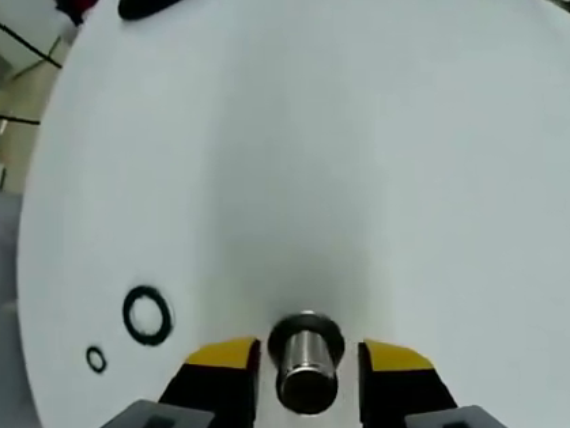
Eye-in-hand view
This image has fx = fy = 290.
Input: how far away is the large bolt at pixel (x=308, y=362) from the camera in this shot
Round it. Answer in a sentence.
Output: The range from the camera to the large bolt at pixel (x=308, y=362) is 8 centimetres.
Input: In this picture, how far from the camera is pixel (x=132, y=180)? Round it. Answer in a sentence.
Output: The camera is separated from pixel (x=132, y=180) by 16 centimetres.
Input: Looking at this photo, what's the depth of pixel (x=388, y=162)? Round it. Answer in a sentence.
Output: Looking through the camera, pixel (x=388, y=162) is about 15 centimetres away.
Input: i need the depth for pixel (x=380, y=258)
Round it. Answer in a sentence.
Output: The distance between the lens and pixel (x=380, y=258) is 14 centimetres.
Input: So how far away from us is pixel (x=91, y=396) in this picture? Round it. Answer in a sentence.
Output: Relative to the camera, pixel (x=91, y=396) sits at a depth of 13 centimetres.
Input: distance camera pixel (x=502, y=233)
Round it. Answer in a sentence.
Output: The photo places pixel (x=502, y=233) at a depth of 14 centimetres.
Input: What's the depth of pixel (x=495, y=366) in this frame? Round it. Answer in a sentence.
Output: Relative to the camera, pixel (x=495, y=366) sits at a depth of 12 centimetres.
